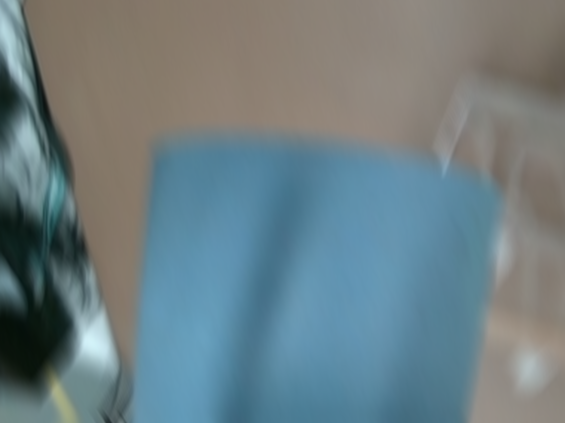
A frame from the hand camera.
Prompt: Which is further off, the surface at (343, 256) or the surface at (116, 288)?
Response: The surface at (116, 288)

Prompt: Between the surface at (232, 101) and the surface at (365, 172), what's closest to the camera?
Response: The surface at (365, 172)

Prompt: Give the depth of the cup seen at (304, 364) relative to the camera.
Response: 9.3 centimeters

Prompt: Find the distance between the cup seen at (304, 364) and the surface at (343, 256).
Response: 1.9 centimeters

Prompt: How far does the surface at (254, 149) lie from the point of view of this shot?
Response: 9.3 centimeters

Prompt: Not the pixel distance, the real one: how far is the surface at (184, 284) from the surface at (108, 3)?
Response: 48.1 centimeters

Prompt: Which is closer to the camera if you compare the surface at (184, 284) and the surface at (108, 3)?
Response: The surface at (184, 284)

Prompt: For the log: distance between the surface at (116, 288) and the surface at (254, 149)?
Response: 80.6 centimeters

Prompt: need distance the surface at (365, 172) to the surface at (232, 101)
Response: 46.8 centimeters

